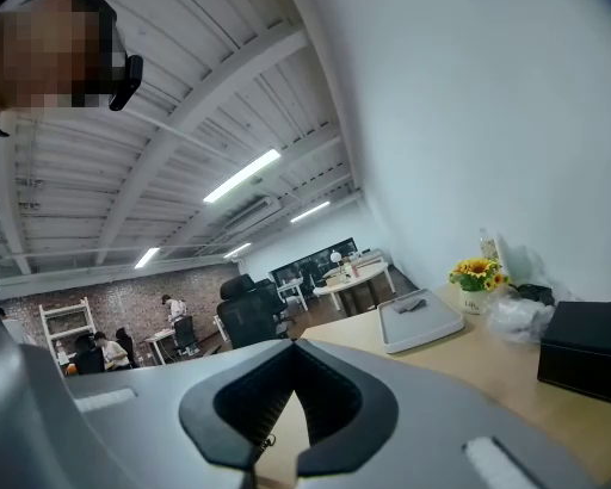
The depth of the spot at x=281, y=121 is 2.27 m.
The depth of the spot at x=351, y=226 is 4.66 m.
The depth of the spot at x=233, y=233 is 4.70 m.
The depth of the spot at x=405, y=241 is 2.39 m.
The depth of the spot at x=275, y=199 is 4.18 m.
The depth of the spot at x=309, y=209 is 4.80 m.
